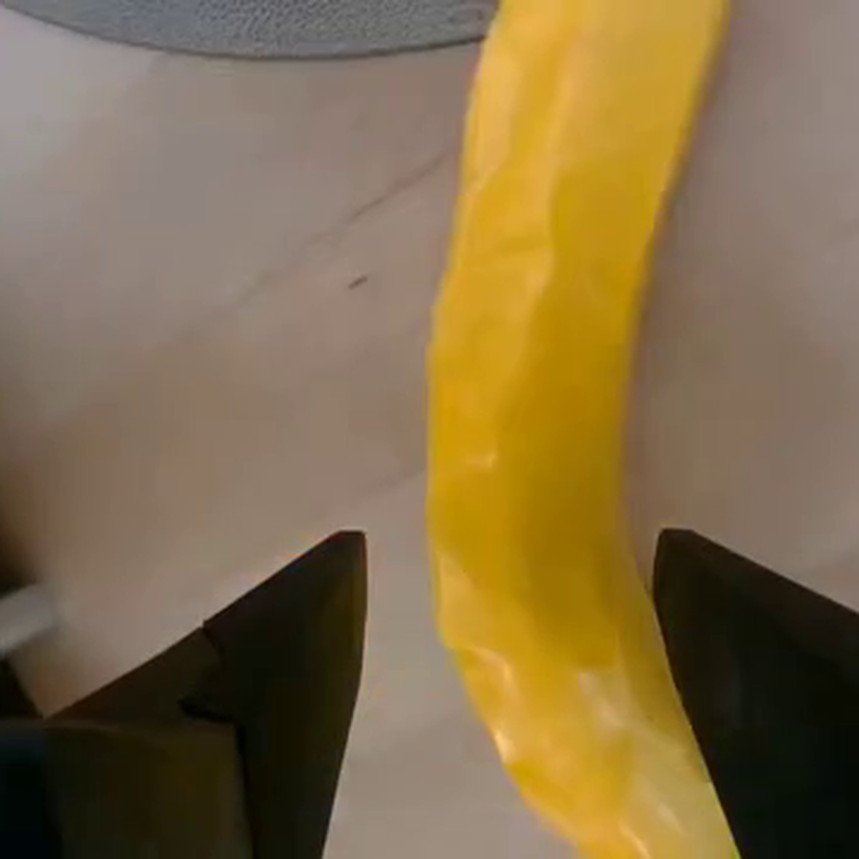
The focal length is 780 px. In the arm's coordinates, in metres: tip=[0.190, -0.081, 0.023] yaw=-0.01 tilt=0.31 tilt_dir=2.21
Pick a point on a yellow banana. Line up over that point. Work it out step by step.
Yellow banana: pixel (557, 430)
Going straight down, the gripper lands at: (518, 534)
Gap right in the picture ≈ 0.006 m
Gap up in the picture ≈ 0.018 m
Picture right, in the arm's axes = (cos(yaw), sin(yaw)) = (cos(-0.01), sin(-0.01)) = (1.000, -0.010)
Picture up, in the arm's axes = (-sin(yaw), cos(yaw)) = (0.010, 1.000)
Move = gap right × picture right + gap up × picture up = 0.006 × (1.000, -0.010) + 0.018 × (0.010, 1.000) = (0.006, 0.018) m
New position = tip + move = (0.190, -0.081) + (0.006, 0.018) = (0.196, -0.063) m
Length of the move = √(0.006² + 0.018²) = 0.019 m
Already lined up (within 0.02 m)? 0.019 < 0.02, so yes
